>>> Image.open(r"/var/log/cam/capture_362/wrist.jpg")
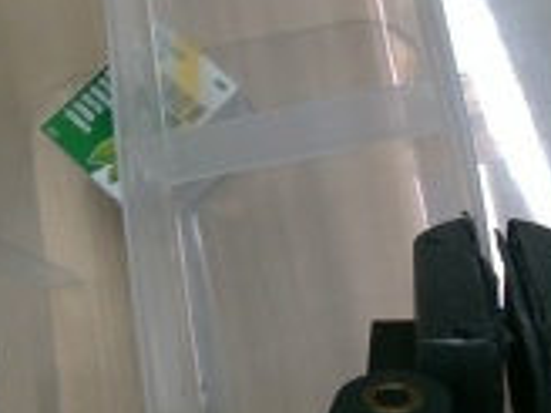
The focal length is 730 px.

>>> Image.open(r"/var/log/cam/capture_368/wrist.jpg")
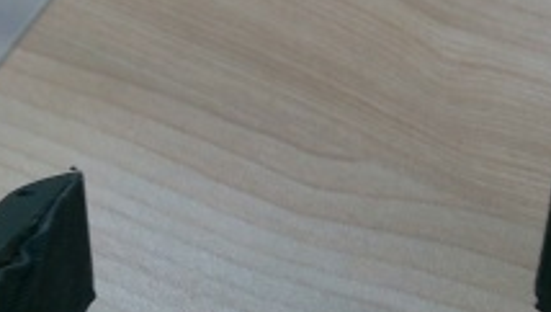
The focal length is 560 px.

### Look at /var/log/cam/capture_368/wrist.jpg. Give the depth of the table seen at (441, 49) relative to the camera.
The camera is separated from the table seen at (441, 49) by 180 mm.

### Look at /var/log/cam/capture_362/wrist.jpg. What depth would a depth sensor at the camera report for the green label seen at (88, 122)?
The green label seen at (88, 122) lies at roughly 283 mm from the camera.

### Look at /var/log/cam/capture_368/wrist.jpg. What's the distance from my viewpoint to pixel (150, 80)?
The depth of pixel (150, 80) is 159 mm.

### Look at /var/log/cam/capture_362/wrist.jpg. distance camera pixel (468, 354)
Along the camera's viewing axis, pixel (468, 354) is 77 mm out.

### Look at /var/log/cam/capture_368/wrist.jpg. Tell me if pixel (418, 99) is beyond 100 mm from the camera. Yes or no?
Yes

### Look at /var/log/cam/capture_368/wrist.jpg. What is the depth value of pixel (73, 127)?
Along the camera's viewing axis, pixel (73, 127) is 149 mm out.

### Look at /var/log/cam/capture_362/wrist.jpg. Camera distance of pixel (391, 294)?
From the lens, pixel (391, 294) is about 294 mm away.

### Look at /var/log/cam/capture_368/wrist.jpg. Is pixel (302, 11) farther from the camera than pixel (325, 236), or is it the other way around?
Between pixel (302, 11) and pixel (325, 236), the greater distance from the camera belongs to pixel (302, 11).

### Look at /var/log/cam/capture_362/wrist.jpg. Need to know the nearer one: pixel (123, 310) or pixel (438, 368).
Of the two, pixel (123, 310) and pixel (438, 368), the one nearest the camera is pixel (438, 368).

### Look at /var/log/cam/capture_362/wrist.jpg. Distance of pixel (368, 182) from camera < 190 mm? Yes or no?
No

